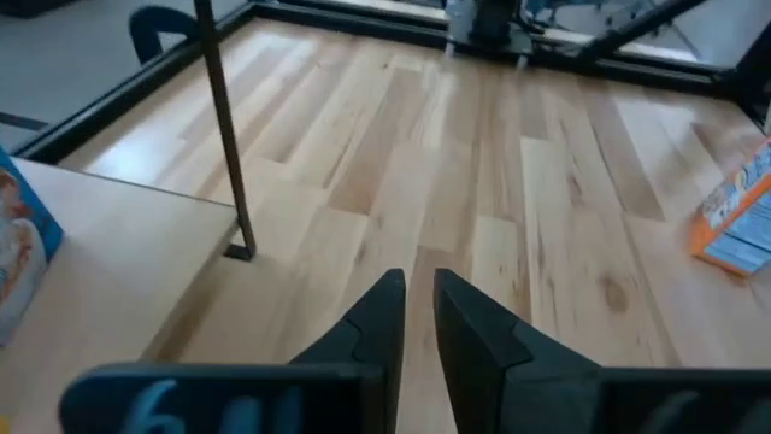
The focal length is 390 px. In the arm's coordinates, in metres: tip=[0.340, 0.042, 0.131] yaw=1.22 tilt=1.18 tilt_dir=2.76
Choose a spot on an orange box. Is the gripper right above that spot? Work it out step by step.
Orange box: pixel (729, 241)
Going straight down, the gripper lands: below the image
Offset right in the image ~ 0.272 m
Offset up in the image ~ 0.151 m
Image right, in the arm's axes = (cos(yaw), sin(yaw)) = (cos(1.22), sin(1.22)) = (0.344, 0.939)
Image up, in the arm's axes = (-sin(yaw), cos(yaw)) = (-0.939, 0.344)
Move = offset right * image right + offset up * image up = 0.272 * (0.344, 0.939) + 0.151 * (-0.939, 0.344) = (-0.048, 0.307) m
Goal = tip + move = (0.340, 0.042) + (-0.048, 0.307) = (0.292, 0.349) m
Length of the move = sqrt((-0.048)**2 + 0.307**2) = 0.311 m
Lined up (within 0.02 m)? 0.311 >= 0.02, so no
